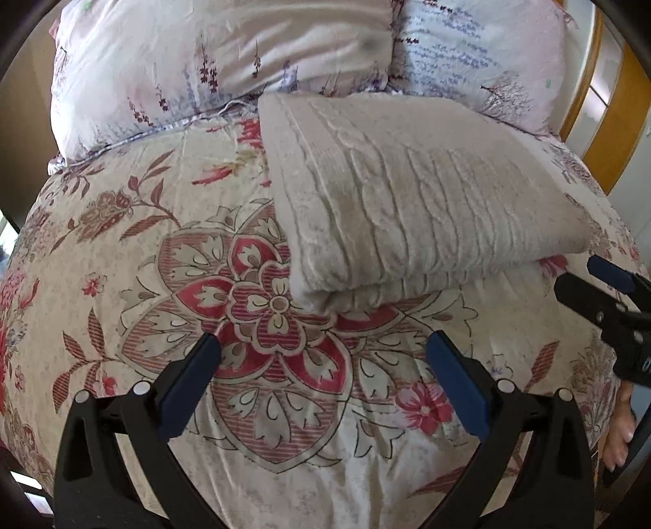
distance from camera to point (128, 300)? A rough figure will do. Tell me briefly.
Point (128, 300) sits 12cm from the camera.
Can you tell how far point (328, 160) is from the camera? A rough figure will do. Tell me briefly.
From the lens, point (328, 160) is about 10cm away.
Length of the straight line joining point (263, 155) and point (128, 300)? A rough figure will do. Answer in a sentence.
The vector from point (263, 155) to point (128, 300) has a length of 16cm.
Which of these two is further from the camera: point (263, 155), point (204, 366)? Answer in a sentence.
Of point (263, 155) and point (204, 366), the more distant from the viewpoint is point (263, 155).
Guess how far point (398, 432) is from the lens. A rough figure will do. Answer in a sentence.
The distance between the camera and point (398, 432) comes out to 9cm.
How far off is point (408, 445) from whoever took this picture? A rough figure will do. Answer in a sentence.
The distance between the camera and point (408, 445) comes out to 9cm.
